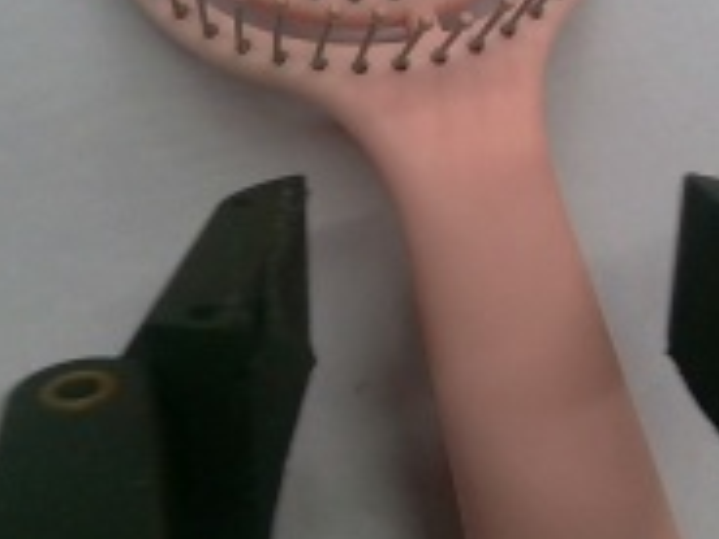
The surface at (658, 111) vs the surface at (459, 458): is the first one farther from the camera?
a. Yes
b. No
a

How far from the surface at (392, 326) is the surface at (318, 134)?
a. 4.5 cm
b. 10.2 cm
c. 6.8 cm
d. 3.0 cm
d

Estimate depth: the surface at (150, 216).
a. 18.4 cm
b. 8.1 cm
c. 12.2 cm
c

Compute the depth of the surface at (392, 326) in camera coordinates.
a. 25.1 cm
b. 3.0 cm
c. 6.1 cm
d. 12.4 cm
d

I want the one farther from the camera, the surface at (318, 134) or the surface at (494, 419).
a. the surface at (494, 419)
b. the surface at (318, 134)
b

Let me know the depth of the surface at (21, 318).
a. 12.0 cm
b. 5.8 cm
a

